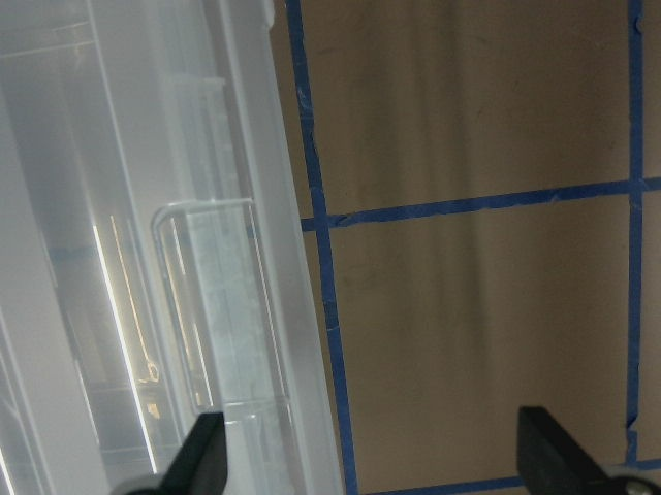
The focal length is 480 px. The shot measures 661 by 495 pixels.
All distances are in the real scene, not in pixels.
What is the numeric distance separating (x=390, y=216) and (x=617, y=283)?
0.187 m

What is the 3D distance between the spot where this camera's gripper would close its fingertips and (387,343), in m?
0.225

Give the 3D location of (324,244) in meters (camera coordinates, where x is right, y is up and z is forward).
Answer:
(-0.006, 0.002, 0.365)

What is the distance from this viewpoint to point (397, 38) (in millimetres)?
336

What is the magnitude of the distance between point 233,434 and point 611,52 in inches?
14.17

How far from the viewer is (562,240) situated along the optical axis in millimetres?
368

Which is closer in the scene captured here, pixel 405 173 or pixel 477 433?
pixel 405 173

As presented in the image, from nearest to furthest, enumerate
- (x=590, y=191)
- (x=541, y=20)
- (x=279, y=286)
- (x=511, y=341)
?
1. (x=279, y=286)
2. (x=541, y=20)
3. (x=590, y=191)
4. (x=511, y=341)

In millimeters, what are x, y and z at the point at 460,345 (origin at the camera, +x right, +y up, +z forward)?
(102, -79, 384)

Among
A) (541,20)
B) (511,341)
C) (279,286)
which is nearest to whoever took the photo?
(279,286)

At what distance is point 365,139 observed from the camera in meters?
0.350

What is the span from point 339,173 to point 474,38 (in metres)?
0.134

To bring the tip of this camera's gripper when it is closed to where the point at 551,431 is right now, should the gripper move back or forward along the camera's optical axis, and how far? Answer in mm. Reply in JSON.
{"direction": "back", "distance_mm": 33}

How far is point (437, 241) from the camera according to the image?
0.366 metres

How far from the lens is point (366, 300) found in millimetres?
375

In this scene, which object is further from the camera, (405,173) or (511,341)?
(511,341)

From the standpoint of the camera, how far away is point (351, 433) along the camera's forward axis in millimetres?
398

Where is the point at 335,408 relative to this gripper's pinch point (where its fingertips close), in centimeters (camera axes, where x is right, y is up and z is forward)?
(-1.0, -7.5, 23.4)

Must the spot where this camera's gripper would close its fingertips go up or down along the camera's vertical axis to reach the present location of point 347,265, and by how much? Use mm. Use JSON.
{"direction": "up", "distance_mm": 44}

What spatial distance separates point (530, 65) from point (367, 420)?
30.0cm

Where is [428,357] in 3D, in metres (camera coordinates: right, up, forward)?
(0.077, -0.088, 0.386)

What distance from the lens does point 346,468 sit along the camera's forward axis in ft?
1.328

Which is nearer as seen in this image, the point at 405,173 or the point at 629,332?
the point at 405,173

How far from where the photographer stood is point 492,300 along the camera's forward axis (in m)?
0.377

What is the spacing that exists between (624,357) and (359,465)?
0.769 feet

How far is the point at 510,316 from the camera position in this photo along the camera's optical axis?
38.0cm

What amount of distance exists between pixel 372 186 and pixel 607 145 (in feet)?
0.578
